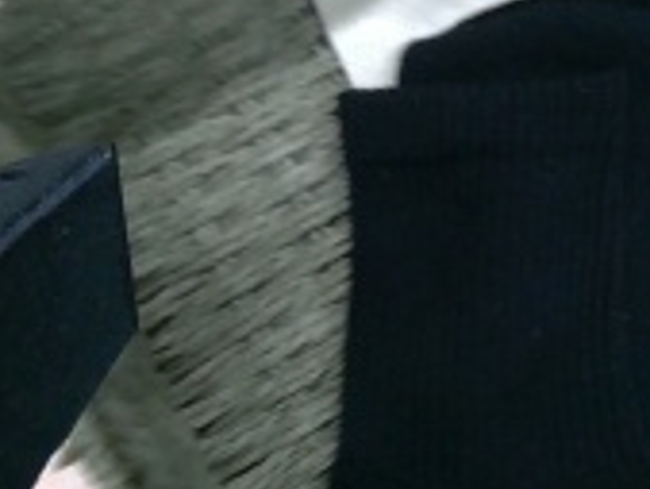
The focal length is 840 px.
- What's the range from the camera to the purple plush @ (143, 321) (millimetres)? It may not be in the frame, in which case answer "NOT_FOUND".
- NOT_FOUND
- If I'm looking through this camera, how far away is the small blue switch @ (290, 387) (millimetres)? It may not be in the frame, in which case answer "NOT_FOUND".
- NOT_FOUND
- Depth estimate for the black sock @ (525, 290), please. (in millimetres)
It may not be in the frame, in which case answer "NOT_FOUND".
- 199 millimeters or so.
